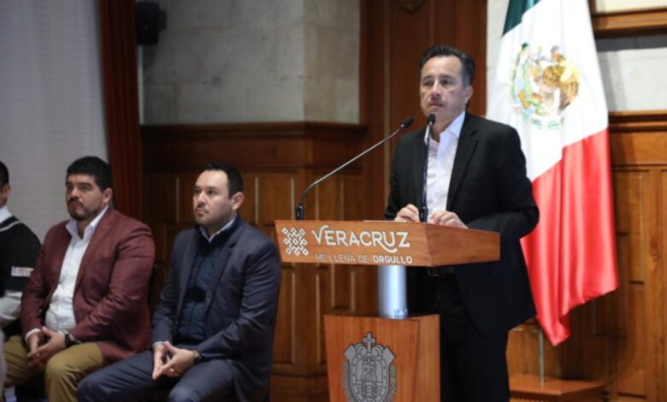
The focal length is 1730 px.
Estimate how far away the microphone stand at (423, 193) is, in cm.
500.7
